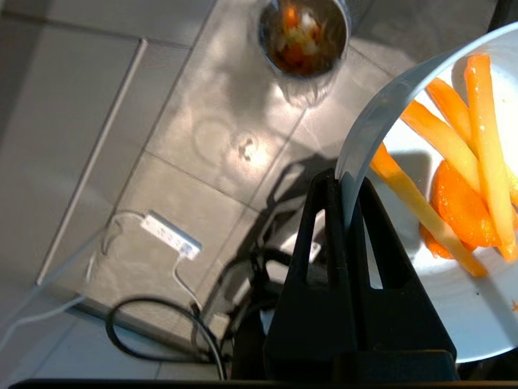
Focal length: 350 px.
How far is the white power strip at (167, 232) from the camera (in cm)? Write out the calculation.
True size ≈ 20.9 cm
Edge pixels: (145, 217), (197, 253)
Apparent size = sqrt((197 - 145)^2 + (253 - 217)^2) = 63 px
Depth = focal length * true size / apparent size = 350 * 20.9 / 63 = 116.1 cm
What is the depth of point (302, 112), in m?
1.10
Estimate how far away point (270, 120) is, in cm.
109.7
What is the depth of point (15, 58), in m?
0.34
